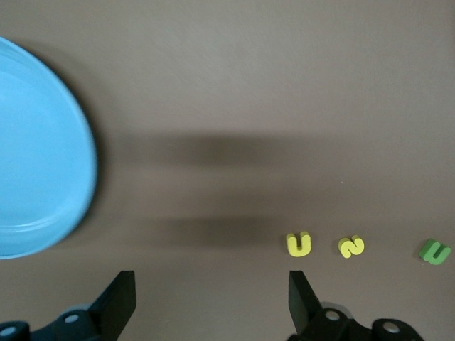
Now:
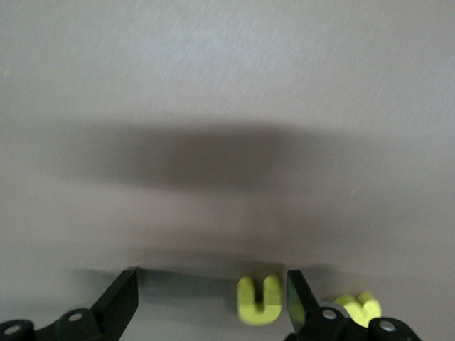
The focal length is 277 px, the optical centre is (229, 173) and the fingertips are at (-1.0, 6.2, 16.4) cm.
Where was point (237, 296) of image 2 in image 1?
[286, 243]
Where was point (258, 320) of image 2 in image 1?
[299, 254]
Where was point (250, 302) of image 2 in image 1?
[294, 246]
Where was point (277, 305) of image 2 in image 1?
[309, 245]
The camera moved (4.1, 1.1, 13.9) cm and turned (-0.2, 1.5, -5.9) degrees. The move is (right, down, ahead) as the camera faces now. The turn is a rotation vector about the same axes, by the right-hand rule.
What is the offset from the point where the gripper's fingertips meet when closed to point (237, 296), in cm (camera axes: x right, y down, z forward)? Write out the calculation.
Same point in image 1: (286, 243)
Lens distortion: small
Without the rotation = (286, 243) rotated by (0.2, -1.5, 5.9) degrees = (271, 247)
Disparity in y = 247 − 296 = -49 px
Pixels from centre = 247 − 173 = 74 px
Depth = (focal length × move down − pixels from centre × move ahead) / disparity = (277 × 1.1 − 74 × 13.9) / (-49) = (304.7 − 1028.6) / (-49) = -723.9 / (-49) = 14.8 cm
Right of the camera = (x − centre x) × depth / focal length = (237 − 229) × 14.8 / 277 = 0.4 cm
Down from the camera = (y − centre y) × depth / focal length = (296 − 173) × 14.8 / 277 = 6.6 cm
Offset = (right, down, depth) − fingertips = (0.4, 6.6, 14.8) − (-1.0, 6.2, 16.4) = (1.4, 0.4, -1.6) cm
Is that point where the fingertips would close? yes
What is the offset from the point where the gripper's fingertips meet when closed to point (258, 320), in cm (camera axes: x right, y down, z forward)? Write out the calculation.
Same point in image 1: (299, 254)
Lens distortion: small
Without the rotation = (299, 254) rotated by (0.2, -1.5, 5.9) degrees = (283, 259)
Disparity in y = 259 − 320 = -61 px
Pixels from centre = 259 − 173 = 86 px
Depth = (focal length × move down − pixels from centre × move ahead) / disparity = (277 × 1.1 − 86 × 13.9) / (-61) = (304.7 − 1195.4) / (-61) = -890.7 / (-61) = 14.6 cm
Right of the camera = (x − centre x) × depth / focal length = (258 − 229) × 14.6 / 277 = 1.5 cm
Down from the camera = (y − centre y) × depth / focal length = (320 − 173) × 14.6 / 277 = 7.7 cm
Offset = (right, down, depth) − fingertips = (1.5, 7.7, 14.6) − (-1.0, 6.2, 16.4) = (2.5, 1.5, -1.8) cm
Is that point where the fingertips would close? maybe
